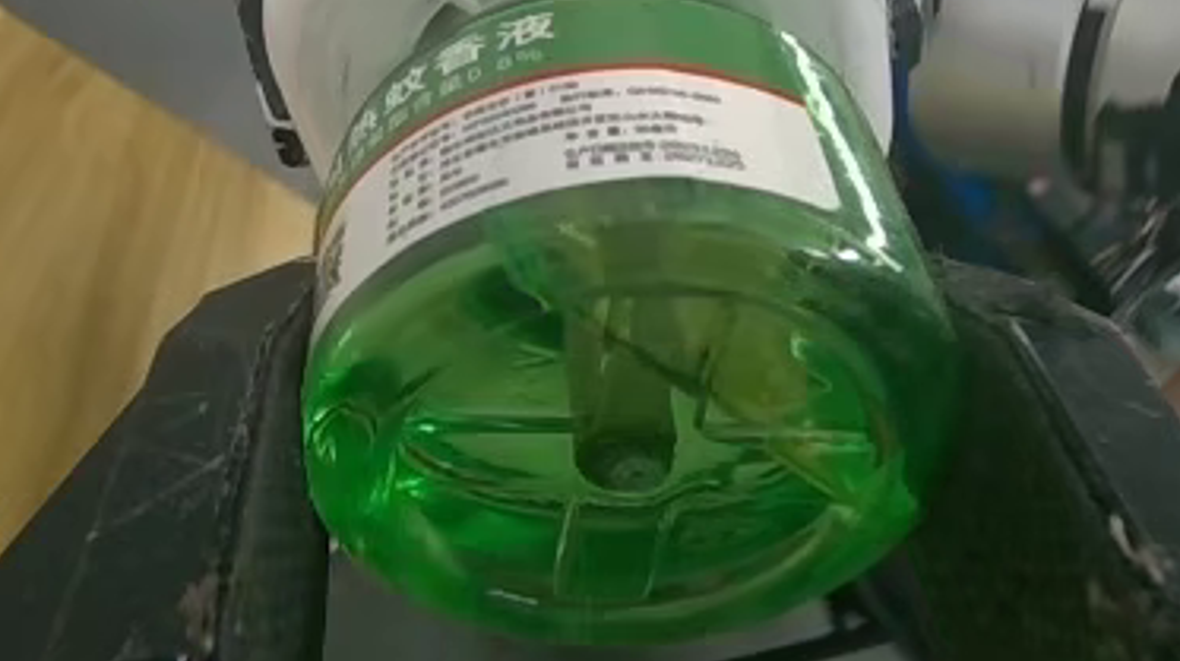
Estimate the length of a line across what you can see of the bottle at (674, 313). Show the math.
Actual size ≈ 3.7 cm
Edge pixels: (317, 313), (944, 313)
Size in pixels = 944 - 317 = 627 px
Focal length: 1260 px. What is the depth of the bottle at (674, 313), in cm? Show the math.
Depth = focal length · actual size / size in pixels = 1260 · 3.7 / 627 = 7.4 cm
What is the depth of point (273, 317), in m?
0.081
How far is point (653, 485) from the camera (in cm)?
8.0
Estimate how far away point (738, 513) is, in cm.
8.2
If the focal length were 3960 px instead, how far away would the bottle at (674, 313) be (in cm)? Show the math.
Depth = focal length · actual size / size in pixels = 3960 · 3.7 / 627 = 23.4 cm
